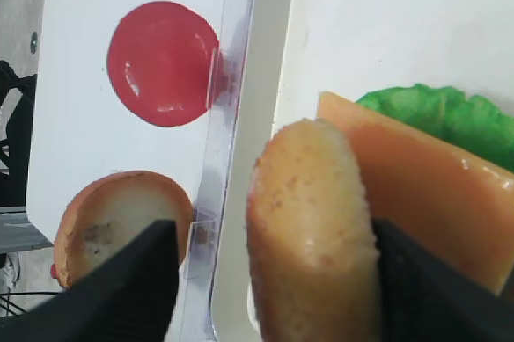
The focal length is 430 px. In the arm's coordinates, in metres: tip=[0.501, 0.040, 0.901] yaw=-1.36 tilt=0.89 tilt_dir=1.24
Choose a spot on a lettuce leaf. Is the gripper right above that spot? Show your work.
Lettuce leaf: pixel (472, 124)
Spot straight below the gripper: (270, 247)
Offset right in the picture ≈ 0.021 m
Offset up in the picture ≈ 0.041 m
Picture right, in the arm's axes = (cos(yaw), sin(yaw)) = (cos(-1.36), sin(-1.36)) = (0.209, -0.978)
Picture up, in the arm's axes = (-sin(yaw), cos(yaw)) = (0.978, 0.209)
Move = offset right × picture right + offset up × picture up = 0.021 × (0.209, -0.978) + 0.041 × (0.978, 0.209) = (0.044, -0.012) m
Goal = tip + move = (0.501, 0.040) + (0.044, -0.012) = (0.545, 0.028) m
Distance to move = √(0.044² + (-0.012)²) = 0.046 m
Lined up (within 0.02 m)? 0.046 ≥ 0.02, so no
